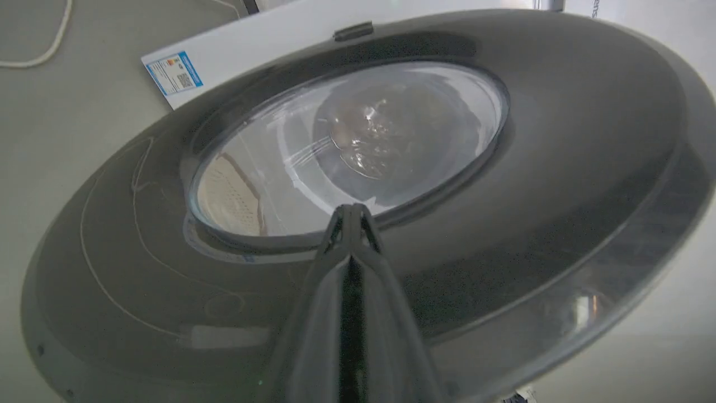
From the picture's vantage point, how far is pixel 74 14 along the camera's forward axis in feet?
1.41

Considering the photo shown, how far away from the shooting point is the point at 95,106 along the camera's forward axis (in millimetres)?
464

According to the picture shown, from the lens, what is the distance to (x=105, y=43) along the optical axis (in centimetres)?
47.7

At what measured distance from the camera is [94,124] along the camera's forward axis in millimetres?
461

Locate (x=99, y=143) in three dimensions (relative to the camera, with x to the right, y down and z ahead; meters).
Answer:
(-0.458, -0.092, 0.469)

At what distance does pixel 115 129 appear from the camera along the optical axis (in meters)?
0.49

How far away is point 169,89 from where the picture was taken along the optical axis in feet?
1.94

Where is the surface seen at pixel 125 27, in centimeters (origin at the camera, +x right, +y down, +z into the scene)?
(-45.4, -33.0, 51.0)

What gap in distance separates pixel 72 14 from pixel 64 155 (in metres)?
0.24

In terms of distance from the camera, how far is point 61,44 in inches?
16.29

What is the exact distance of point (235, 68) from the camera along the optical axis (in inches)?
20.51

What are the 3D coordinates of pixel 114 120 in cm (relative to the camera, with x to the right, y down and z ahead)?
(-45.3, -14.1, 49.3)

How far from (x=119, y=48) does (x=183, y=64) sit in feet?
0.36

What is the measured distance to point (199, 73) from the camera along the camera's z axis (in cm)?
54.9

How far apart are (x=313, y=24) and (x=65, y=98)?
0.43m
